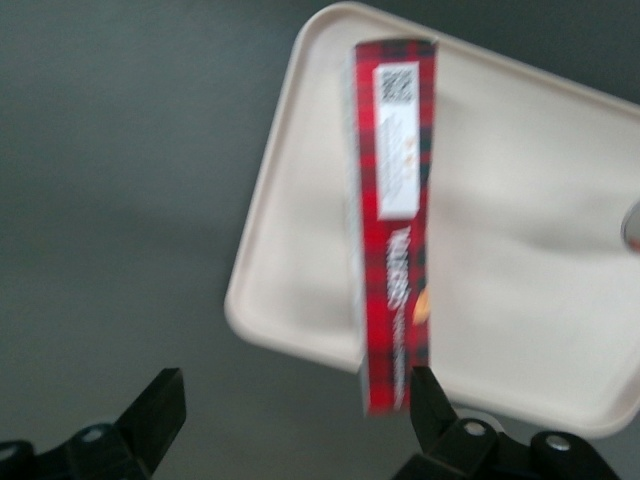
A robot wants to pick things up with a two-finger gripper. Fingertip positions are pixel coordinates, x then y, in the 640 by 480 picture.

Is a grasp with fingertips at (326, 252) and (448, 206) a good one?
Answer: Yes

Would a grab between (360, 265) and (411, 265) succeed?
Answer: No

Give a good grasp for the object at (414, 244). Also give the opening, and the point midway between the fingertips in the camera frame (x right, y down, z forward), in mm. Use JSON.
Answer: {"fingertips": [[336, 238], [435, 234]], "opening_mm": 65, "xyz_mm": [41, -6, 255]}

